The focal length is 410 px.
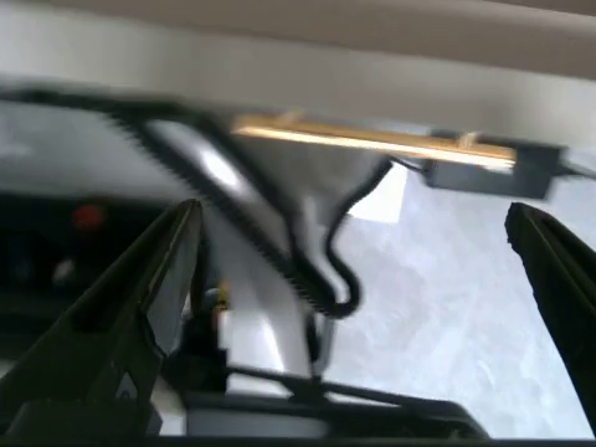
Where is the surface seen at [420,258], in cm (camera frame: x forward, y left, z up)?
(70.7, -21.7, -6.2)

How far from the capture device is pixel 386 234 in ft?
2.326

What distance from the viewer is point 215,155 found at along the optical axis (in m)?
0.440

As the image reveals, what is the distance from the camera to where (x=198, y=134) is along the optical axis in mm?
430

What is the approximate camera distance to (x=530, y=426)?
860 mm

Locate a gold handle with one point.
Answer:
(373, 139)

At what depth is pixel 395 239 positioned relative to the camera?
0.705 m

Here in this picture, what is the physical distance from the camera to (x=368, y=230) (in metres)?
0.721

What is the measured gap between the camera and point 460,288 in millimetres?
719

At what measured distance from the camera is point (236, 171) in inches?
17.77

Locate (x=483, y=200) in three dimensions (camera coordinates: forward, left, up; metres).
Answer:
(0.649, -0.306, 0.038)

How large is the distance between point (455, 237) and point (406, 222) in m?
0.087

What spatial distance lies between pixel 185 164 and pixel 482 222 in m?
0.491

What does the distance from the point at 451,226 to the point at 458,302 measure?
0.507 ft
